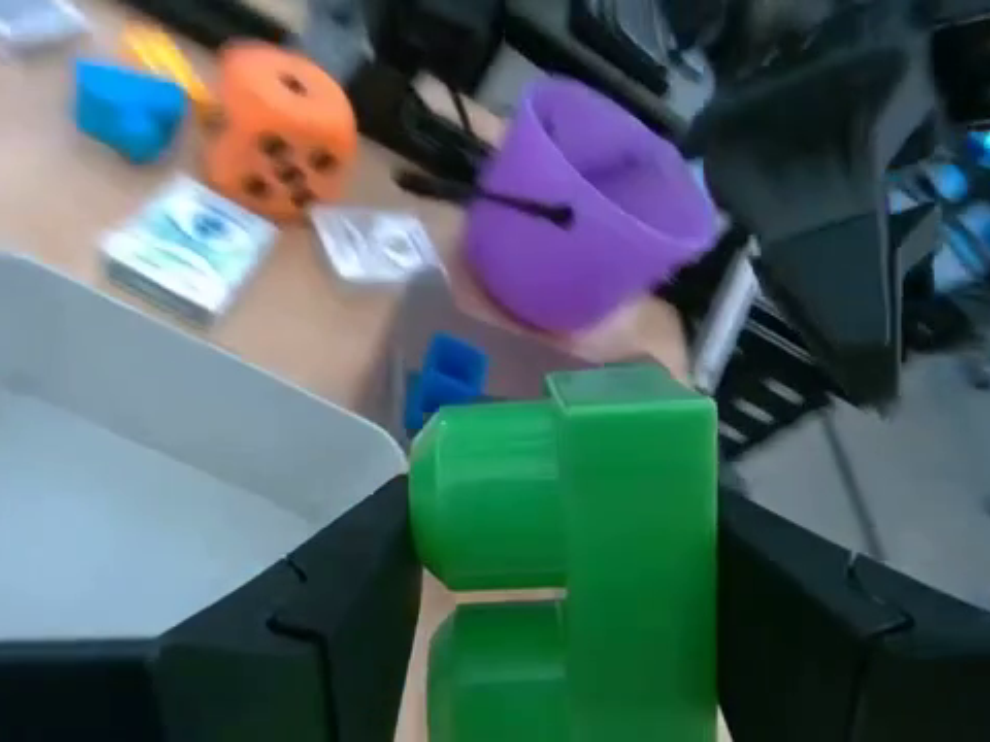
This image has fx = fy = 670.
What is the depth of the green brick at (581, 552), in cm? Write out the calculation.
True span ≈ 3.7 cm
Edge pixels: (419, 552), (714, 552)
Apparent span = 714 - 419 = 295 px
Distance = focal length × true span / apparent span = 670 × 3.7 / 295 = 8.4 cm
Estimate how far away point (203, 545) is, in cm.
30.2
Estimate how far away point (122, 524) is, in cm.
29.0
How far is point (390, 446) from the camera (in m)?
0.292
